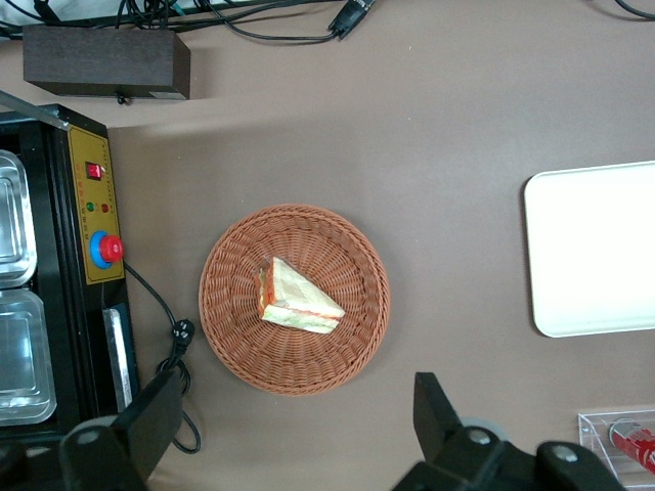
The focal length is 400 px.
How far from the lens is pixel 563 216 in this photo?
63.2cm

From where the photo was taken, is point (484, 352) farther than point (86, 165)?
Yes

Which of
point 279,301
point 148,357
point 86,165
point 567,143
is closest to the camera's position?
point 279,301

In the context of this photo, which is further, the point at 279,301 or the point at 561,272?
the point at 561,272

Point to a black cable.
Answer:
(175, 348)

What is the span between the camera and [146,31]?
582mm

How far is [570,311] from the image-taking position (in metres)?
0.638

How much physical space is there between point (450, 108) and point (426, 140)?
0.063 m

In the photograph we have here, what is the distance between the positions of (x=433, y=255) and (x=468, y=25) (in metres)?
0.371

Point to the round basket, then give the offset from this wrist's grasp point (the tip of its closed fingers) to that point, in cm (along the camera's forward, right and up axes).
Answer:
(235, 348), offset (46.9, -13.8, -10.3)

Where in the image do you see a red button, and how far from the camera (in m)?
[106, 248], 0.585 m

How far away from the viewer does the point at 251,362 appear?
2.071 ft

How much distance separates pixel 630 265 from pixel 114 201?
84.2cm

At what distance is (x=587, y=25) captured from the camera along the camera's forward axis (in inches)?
24.39

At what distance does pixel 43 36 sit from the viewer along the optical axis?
587 mm

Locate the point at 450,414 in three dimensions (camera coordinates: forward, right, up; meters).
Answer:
(0.116, 0.035, -0.048)

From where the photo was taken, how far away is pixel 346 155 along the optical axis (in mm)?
645

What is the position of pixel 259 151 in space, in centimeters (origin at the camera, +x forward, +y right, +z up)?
(65.1, -11.6, 16.2)

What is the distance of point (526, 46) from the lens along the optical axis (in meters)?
0.625

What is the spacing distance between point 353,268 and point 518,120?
13.94 inches
